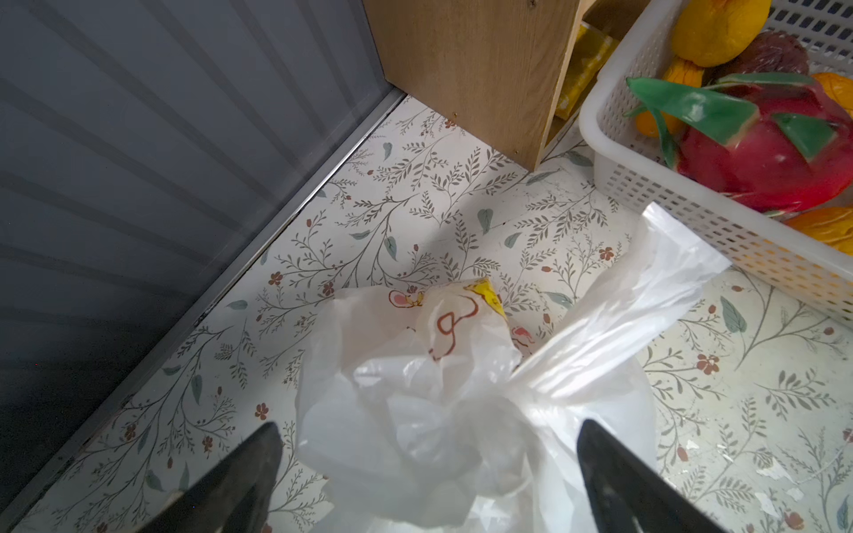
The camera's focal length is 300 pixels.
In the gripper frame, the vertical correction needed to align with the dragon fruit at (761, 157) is 0.054 m up.
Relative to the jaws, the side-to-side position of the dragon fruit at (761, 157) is 0.271 m to the right.
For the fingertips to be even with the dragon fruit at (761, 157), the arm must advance 0.186 m.
